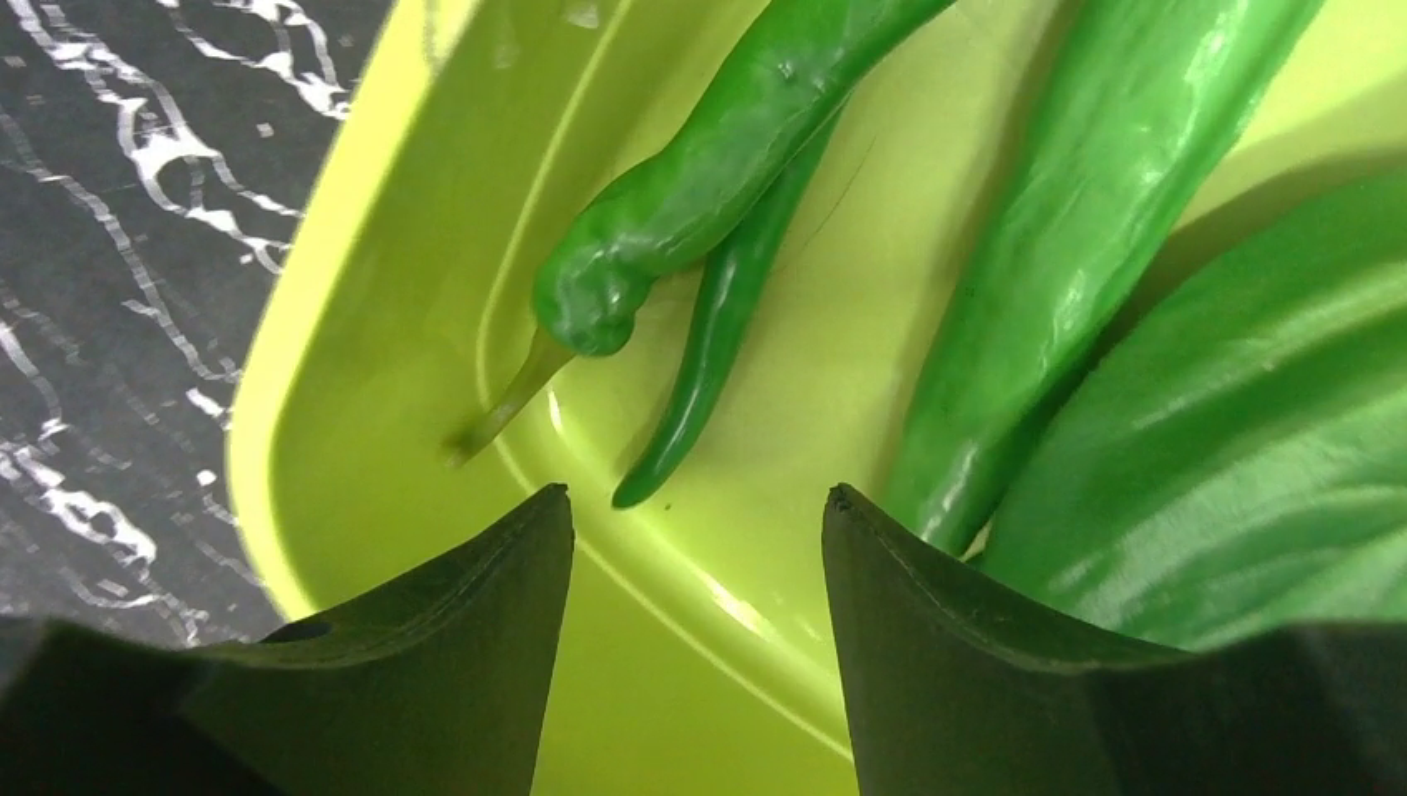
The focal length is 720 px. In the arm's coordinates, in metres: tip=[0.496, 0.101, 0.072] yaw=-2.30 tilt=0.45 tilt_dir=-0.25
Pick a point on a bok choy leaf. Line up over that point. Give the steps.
Bok choy leaf: at (1228, 465)
Going straight down, the gripper lands at: (735, 394)
Gap right in the picture: about 0.092 m
Gap up in the picture: about 0.023 m, ignoring height (the point only appears below the landing spot because of the viewpoint)
Picture right, in the arm's axes = (cos(yaw), sin(yaw)) = (cos(-2.30), sin(-2.30)) = (-0.666, -0.746)
Picture up, in the arm's axes = (-sin(yaw), cos(yaw)) = (0.746, -0.666)
Move = gap right * picture right + gap up * picture up = 0.092 * (-0.666, -0.746) + 0.023 * (0.746, -0.666) = (-0.044, -0.084) m
Goal = tip + move = (0.496, 0.101) + (-0.044, -0.084) = (0.452, 0.017) m
Length of the move = sqrt((-0.044)^2 + (-0.084)^2) = 0.095 m
Lined up before moving (within 0.02 m)? 0.095 >= 0.02, so no
